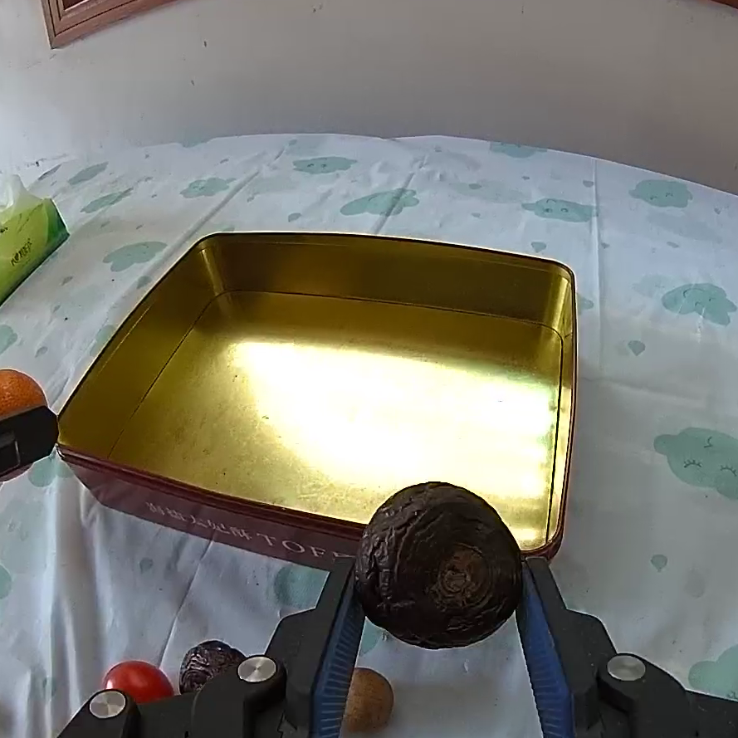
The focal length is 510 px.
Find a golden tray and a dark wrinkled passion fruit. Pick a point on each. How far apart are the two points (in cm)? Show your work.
Golden tray: at (286, 382), depth ≈ 28.0 cm
Dark wrinkled passion fruit: at (439, 558), depth ≈ 10.7 cm
Gap in the image plane ≈ 10.4 cm
Depth gap = 28.0 − 10.7 = 17.3 cm
Straight-line distance = √(gap in the image plane² + depth gap²) = √(10.4² + 17.3²) = 20.2 cm
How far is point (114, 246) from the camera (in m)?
0.388
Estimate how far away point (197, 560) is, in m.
0.214
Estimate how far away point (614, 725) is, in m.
0.067
